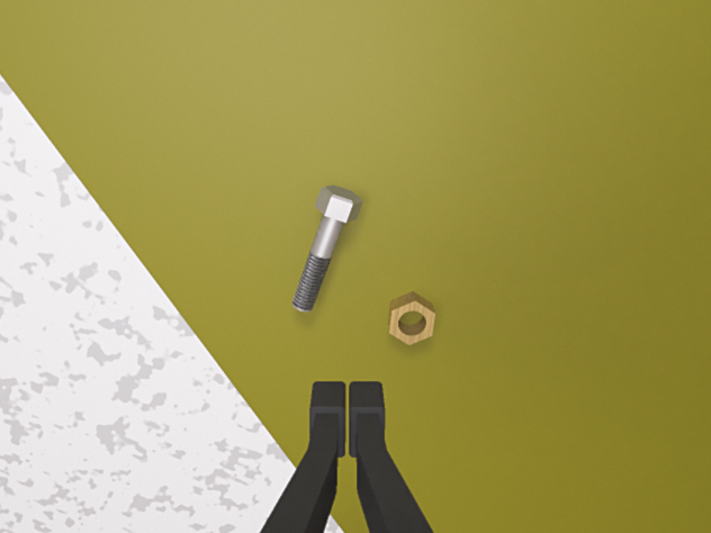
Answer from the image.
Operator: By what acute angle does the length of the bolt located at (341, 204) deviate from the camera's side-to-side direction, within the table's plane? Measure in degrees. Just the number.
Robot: 70
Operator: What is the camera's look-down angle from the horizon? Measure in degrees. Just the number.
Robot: 67
